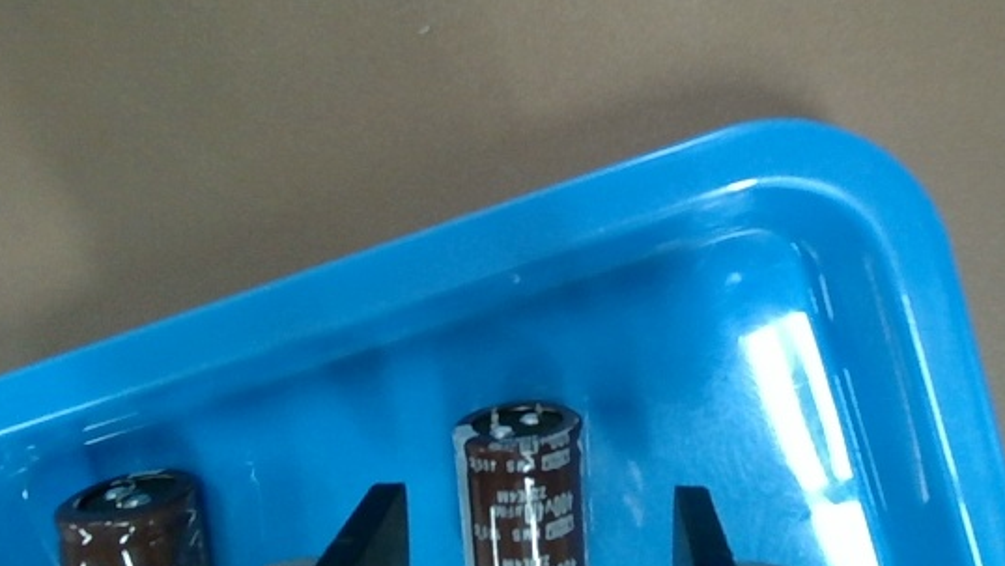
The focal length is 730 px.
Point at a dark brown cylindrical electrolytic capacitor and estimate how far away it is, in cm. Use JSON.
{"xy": [516, 451], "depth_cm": 15.3}
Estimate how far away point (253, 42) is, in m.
0.175
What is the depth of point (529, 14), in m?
0.172
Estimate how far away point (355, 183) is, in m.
0.179
